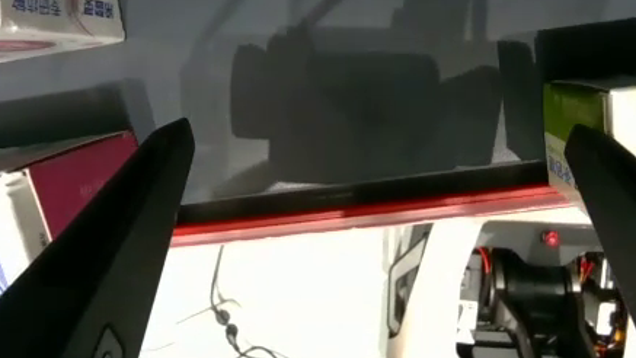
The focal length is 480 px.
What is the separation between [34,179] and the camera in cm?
13.4

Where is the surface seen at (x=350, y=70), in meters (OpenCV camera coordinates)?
(0.012, -0.039, 0.171)

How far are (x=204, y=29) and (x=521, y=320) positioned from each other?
0.91 metres

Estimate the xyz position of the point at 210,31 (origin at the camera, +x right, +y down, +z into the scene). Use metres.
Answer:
(-0.039, -0.054, 0.175)

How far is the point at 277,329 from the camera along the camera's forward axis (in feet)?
4.25

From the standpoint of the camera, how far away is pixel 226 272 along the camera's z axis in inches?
49.42

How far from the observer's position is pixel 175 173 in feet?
0.41

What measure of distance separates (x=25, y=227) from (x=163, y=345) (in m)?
1.33

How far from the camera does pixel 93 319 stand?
81 millimetres

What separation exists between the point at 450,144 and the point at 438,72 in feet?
0.09

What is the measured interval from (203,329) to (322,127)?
1.24 metres

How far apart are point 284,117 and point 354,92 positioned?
28mm

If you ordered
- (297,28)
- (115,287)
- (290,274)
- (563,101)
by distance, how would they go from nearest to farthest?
1. (115,287)
2. (563,101)
3. (297,28)
4. (290,274)

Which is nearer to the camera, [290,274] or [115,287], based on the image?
[115,287]

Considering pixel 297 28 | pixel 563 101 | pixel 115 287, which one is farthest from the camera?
pixel 297 28

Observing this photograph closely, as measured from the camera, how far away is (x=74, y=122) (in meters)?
0.19

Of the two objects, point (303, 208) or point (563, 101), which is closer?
point (563, 101)

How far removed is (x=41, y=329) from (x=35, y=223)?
0.07 metres

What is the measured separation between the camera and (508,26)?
0.16 meters

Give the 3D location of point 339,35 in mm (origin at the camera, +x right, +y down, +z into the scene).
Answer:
(8, -51, 169)

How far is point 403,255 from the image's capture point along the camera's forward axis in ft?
3.29

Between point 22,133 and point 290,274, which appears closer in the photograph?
point 22,133

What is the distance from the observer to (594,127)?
125 mm
